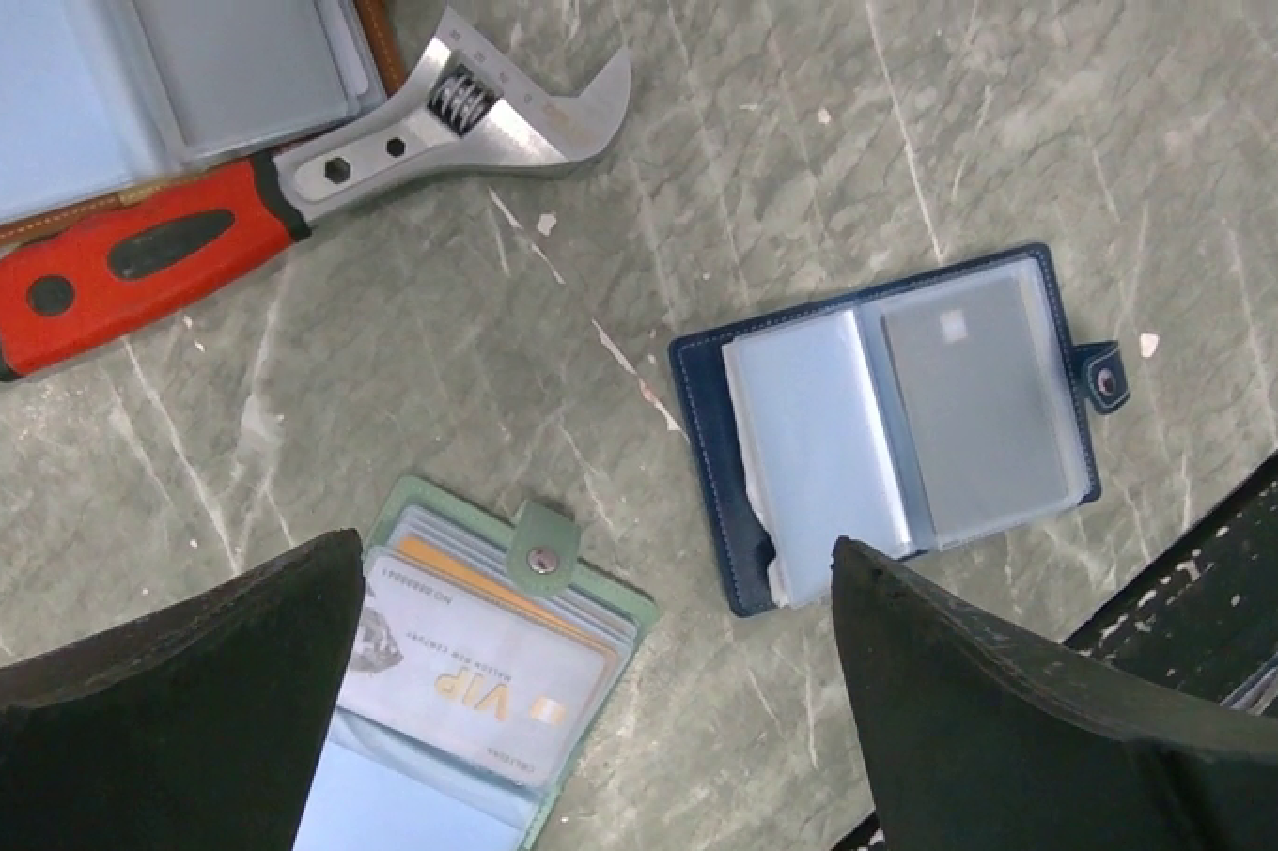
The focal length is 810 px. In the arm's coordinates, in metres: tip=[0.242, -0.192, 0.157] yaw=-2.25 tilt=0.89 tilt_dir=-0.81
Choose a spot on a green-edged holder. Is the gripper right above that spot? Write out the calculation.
Green-edged holder: at (472, 714)
Going straight down, the gripper lands at: (552, 503)
Error right in the image ≈ -0.027 m
Error up in the image ≈ -0.073 m
Image right, in the arm's axes = (cos(yaw), sin(yaw)) = (cos(-2.25), sin(-2.25)) = (-0.628, -0.778)
Image up, in the arm's axes = (-sin(yaw), cos(yaw)) = (0.778, -0.628)
Move = error right × image right + error up × image up = -0.027 × (-0.628, -0.778) + (-0.073) × (0.778, -0.628) = (-0.040, 0.067) m
Goal = tip + move = (0.242, -0.192) + (-0.040, 0.067) = (0.202, -0.125) m
Length of the move = √((-0.040)² + 0.067²) = 0.078 m
Lined up (within 0.02 m)? 0.078 ≥ 0.02, so no
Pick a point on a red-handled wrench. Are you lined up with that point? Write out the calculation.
Red-handled wrench: at (209, 198)
Going straight down, the gripper lands at: (552, 503)
Error right in the image ≈ -0.111 m
Error up in the image ≈ 0.098 m
Image right, in the arm's axes = (cos(yaw), sin(yaw)) = (cos(-2.25), sin(-2.25)) = (-0.628, -0.778)
Image up, in the arm's axes = (-sin(yaw), cos(yaw)) = (0.778, -0.628)
Move = error right × image right + error up × image up = -0.111 × (-0.628, -0.778) + 0.098 × (0.778, -0.628) = (0.146, 0.025) m
Goal = tip + move = (0.242, -0.192) + (0.146, 0.025) = (0.388, -0.167) m
Length of the move = √(0.146² + 0.025²) = 0.148 m
Lined up (within 0.02 m)? 0.148 ≥ 0.02, so no
